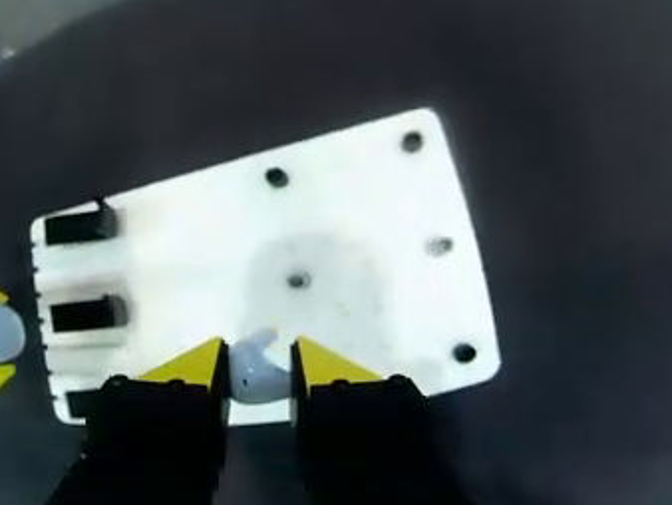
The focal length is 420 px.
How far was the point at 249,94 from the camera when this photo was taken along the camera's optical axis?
10.00 inches

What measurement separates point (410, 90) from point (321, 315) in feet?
0.47

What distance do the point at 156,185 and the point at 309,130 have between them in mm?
105

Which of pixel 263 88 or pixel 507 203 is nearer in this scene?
pixel 507 203

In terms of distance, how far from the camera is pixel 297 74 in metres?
0.25

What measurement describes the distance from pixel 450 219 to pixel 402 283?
43 millimetres

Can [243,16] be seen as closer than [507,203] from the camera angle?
No

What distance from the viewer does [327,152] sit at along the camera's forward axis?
23.9cm

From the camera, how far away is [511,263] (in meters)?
0.23

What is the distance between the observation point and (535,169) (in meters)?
0.23

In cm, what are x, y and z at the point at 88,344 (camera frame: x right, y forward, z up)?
(-16.5, 24.9, -6.9)

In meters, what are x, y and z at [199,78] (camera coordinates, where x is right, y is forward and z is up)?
(-0.092, 0.260, 0.118)

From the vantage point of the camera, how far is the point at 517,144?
0.23m

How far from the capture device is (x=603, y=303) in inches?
8.47

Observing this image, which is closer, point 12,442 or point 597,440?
point 597,440

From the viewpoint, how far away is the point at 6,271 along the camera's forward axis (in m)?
0.27

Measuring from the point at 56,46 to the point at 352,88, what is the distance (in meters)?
0.28

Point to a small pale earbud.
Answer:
(257,364)
